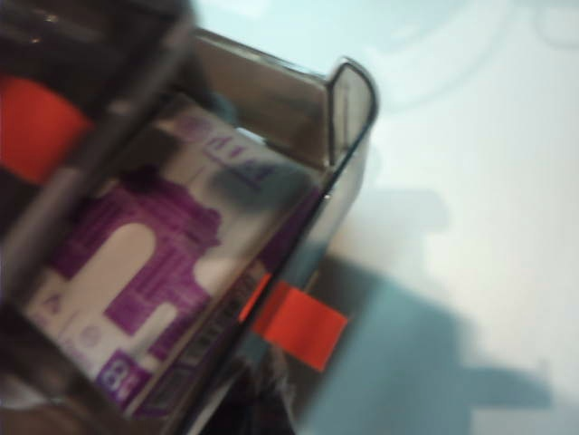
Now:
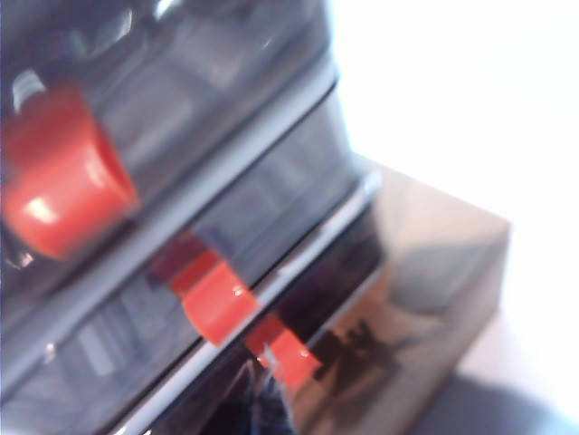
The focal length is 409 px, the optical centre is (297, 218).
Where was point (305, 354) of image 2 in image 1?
moved
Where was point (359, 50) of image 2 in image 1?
out of view
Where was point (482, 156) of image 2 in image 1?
[329, 55]
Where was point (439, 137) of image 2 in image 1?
[289, 34]
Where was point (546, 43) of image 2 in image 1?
out of view
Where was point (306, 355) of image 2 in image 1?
moved
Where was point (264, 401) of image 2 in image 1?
on the gripper
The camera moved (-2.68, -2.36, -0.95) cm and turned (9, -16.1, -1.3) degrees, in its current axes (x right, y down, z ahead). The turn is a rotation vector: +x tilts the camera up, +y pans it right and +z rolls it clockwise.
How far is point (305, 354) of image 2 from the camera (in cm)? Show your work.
Match in image 1: it moved, so can't triangulate
Estimated depth ≈ 14.4 cm
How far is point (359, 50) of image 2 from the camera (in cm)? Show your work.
Match in image 1: out of view, so can't triangulate
Estimated depth ≈ 41.8 cm
